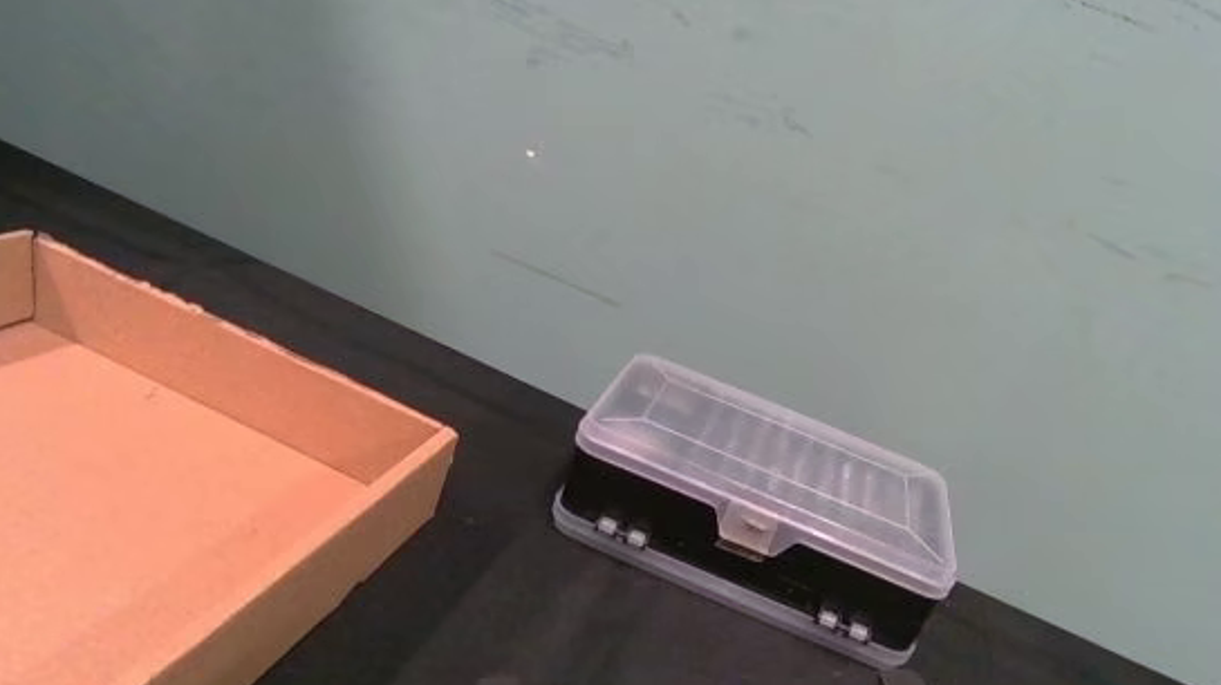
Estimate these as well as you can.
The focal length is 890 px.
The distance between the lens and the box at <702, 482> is 33.3 cm.
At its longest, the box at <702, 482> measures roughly 15.0 cm.
